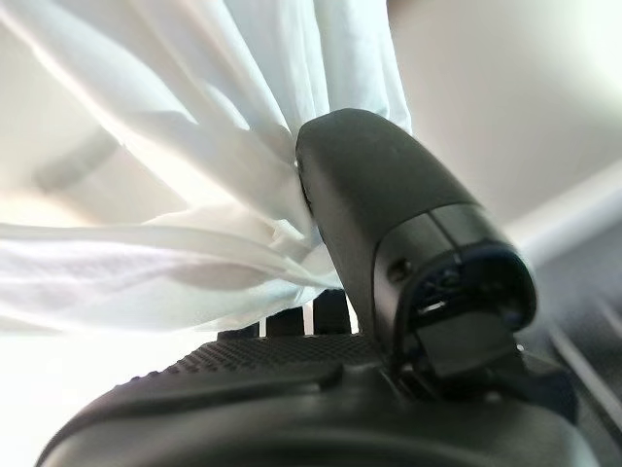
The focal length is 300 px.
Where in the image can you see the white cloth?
(195, 196)

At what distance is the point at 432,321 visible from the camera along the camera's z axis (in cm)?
5.1

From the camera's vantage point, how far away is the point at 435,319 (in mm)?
51
